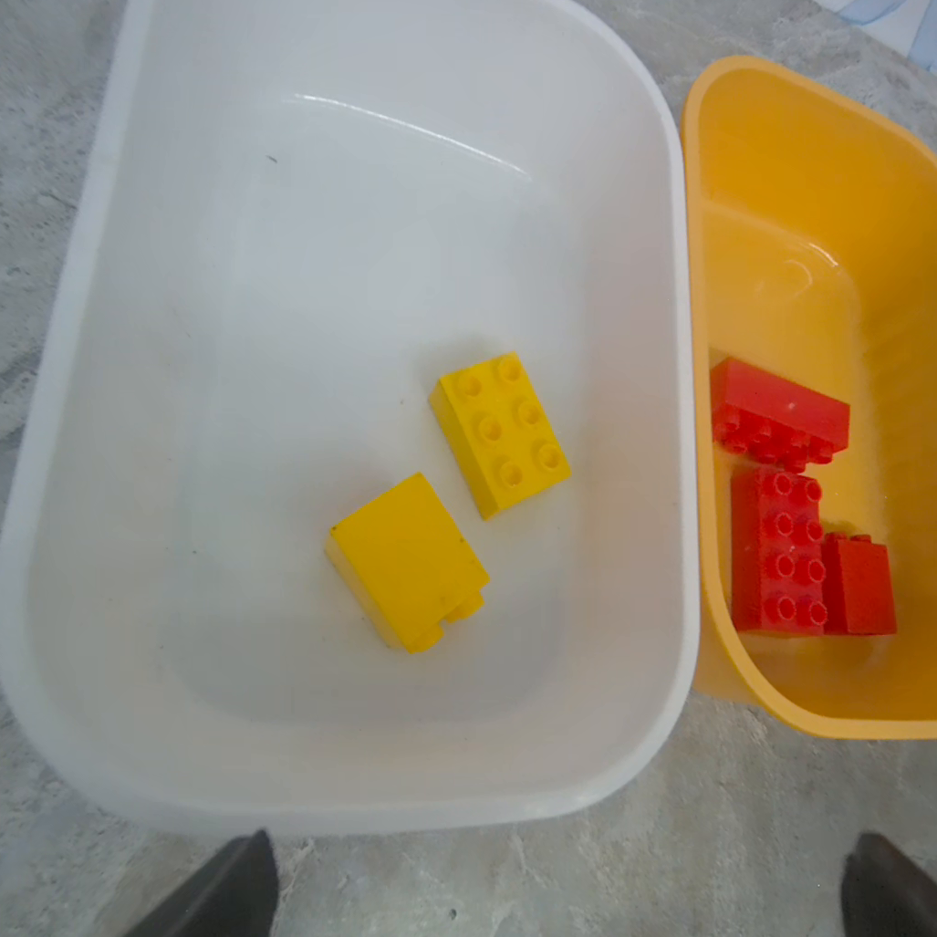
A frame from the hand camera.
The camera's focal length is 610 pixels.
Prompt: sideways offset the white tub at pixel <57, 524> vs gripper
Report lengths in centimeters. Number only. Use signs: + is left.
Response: 10.4

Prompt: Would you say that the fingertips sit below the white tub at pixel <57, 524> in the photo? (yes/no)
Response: Yes

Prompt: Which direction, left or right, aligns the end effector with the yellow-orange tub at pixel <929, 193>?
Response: right

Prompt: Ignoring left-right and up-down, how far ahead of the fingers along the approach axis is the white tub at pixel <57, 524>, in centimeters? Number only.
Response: 5.5

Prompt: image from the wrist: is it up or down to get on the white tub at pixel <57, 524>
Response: up

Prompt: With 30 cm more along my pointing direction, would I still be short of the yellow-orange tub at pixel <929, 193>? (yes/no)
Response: No

